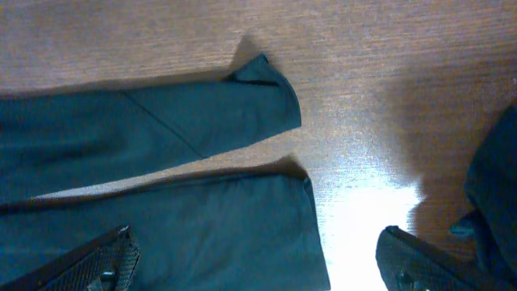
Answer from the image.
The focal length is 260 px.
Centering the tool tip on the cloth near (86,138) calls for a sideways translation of 0.163 m left.
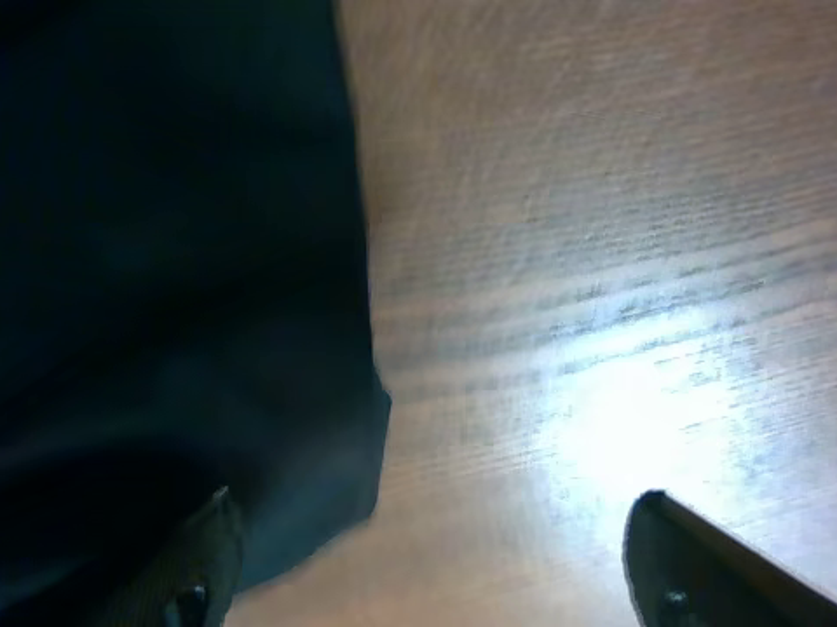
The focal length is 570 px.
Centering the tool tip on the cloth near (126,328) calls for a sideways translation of 0.069 m left.
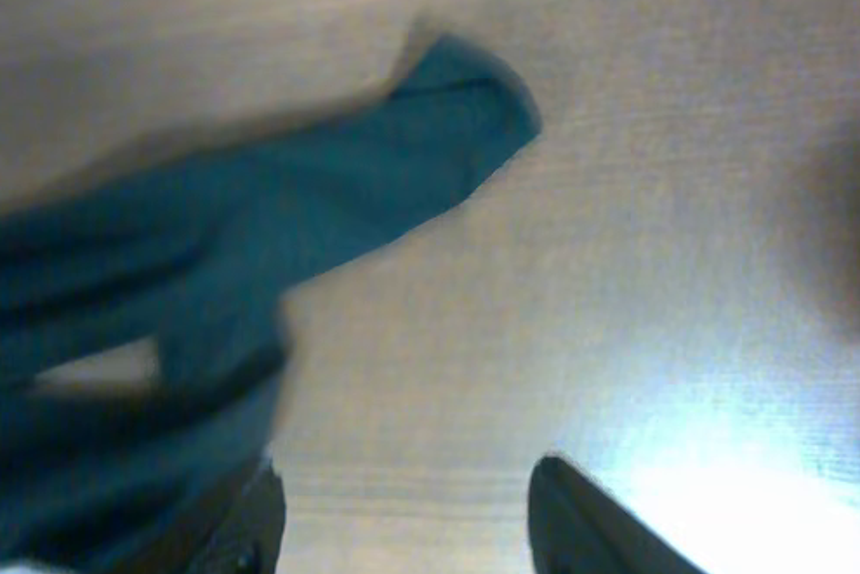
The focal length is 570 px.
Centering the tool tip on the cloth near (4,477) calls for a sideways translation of 0.230 m left.
